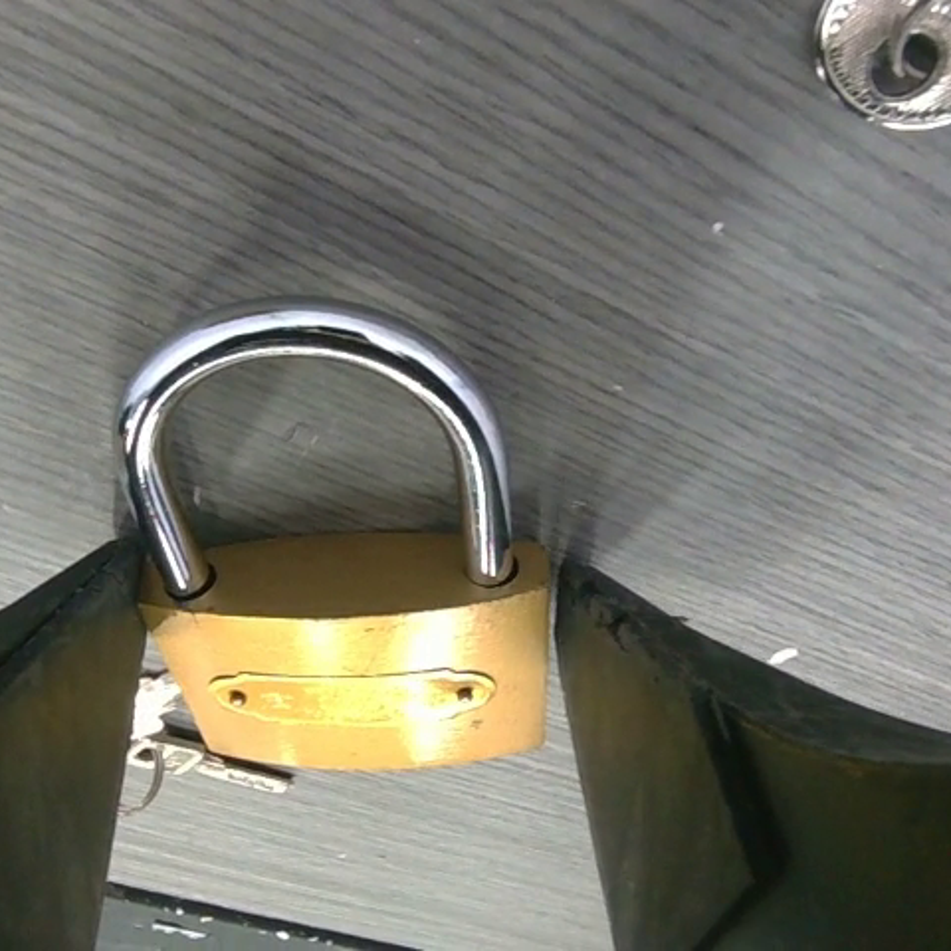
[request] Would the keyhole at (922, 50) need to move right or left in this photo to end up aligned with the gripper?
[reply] left
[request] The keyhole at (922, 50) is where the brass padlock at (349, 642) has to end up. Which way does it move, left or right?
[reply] right
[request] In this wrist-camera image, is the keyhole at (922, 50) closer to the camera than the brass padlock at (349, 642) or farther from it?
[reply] closer
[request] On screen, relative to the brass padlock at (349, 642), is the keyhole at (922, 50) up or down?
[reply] up
